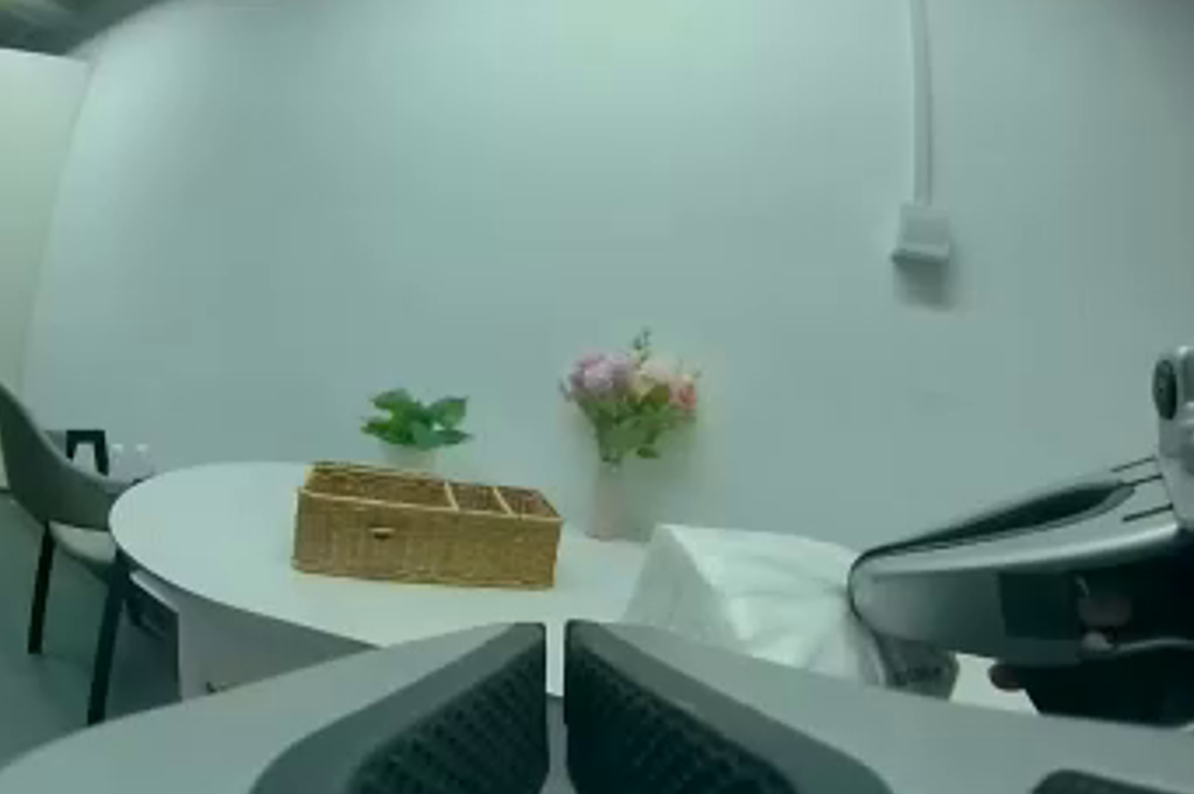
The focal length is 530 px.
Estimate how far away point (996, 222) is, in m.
0.739
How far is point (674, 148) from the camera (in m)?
0.932
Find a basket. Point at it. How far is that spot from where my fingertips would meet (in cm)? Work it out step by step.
Where the fingertips would meet: at (592, 615), depth: about 11.0 cm
Basket: at (425, 526), depth: about 57.3 cm
Ahead = object depth - fingertip depth = 57.3 - 11.0 = 46.3 cm
Right of the fingertips: about -15.5 cm
Down from the fingertips: about 12.0 cm
Straight-line distance = sqrt(ahead^2 + right^2 + down^2) = sqrt(46.3^2 + (-15.5)^2 + 12.0^2) = 50.3 cm
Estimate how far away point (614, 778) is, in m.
0.083
